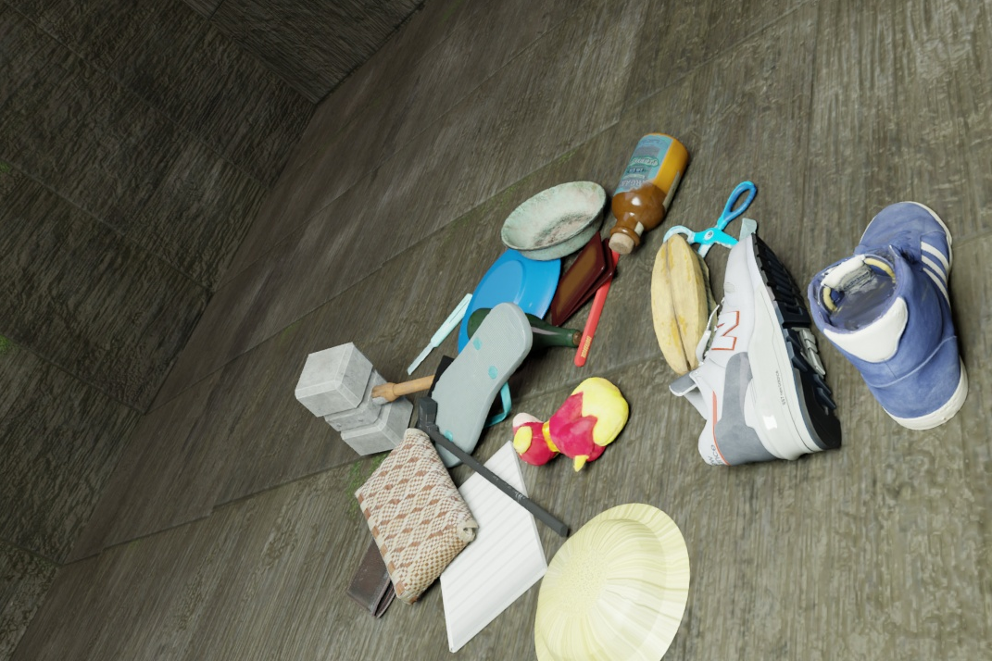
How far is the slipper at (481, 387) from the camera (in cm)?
105.4
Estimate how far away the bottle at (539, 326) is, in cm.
108.4
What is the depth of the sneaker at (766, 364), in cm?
75.6
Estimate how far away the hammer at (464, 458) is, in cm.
98.1
